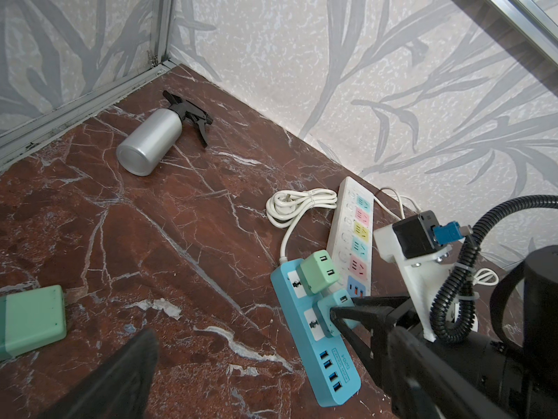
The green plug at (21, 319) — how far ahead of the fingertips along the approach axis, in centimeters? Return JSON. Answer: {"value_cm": 7.0}
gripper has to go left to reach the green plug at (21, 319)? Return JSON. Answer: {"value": true}
